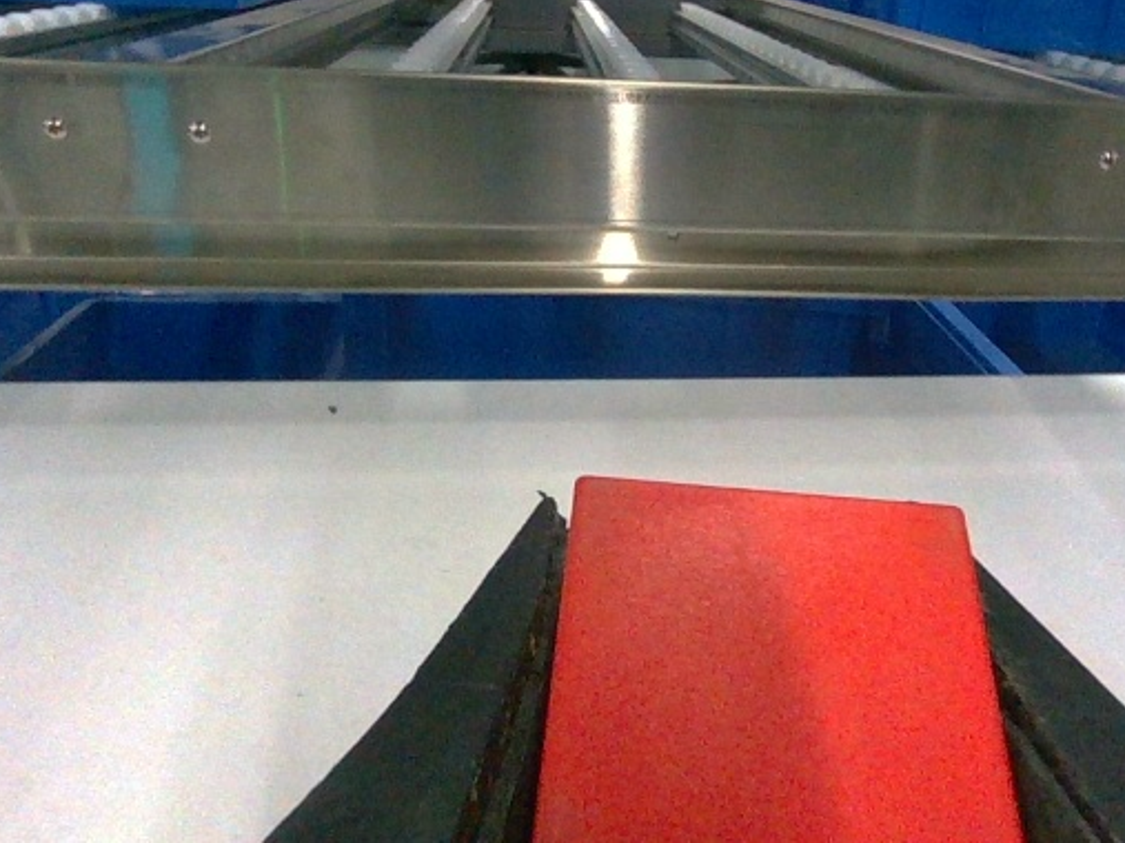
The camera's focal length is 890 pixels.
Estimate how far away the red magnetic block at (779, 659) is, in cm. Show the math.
Actual size: about 3.5 cm
Edge pixels: (553, 659), (992, 659)
Size in pixels = 992 - 553 = 439 px
Depth = focal length * actual size / size in pixels = 890 * 3.5 / 439 = 7.1 cm
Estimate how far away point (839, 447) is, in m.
0.473
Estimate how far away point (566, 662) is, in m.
0.069
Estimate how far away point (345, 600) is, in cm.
36.4
